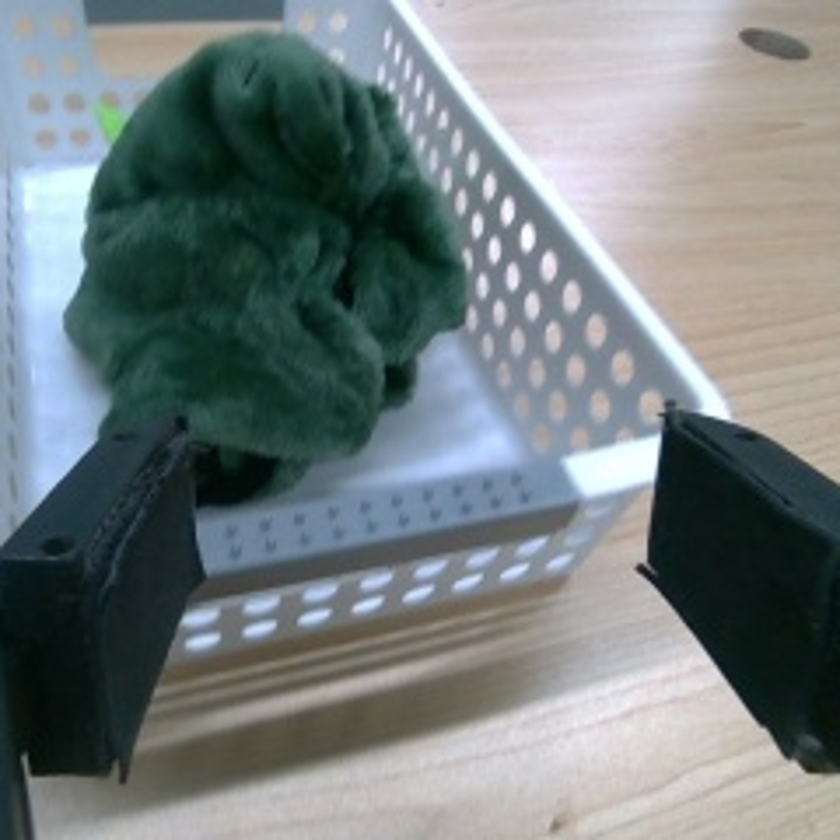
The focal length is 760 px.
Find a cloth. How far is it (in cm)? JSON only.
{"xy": [260, 264], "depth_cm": 20.4}
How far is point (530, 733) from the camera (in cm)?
19.5
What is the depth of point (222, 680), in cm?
19.7
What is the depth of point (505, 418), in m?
0.26
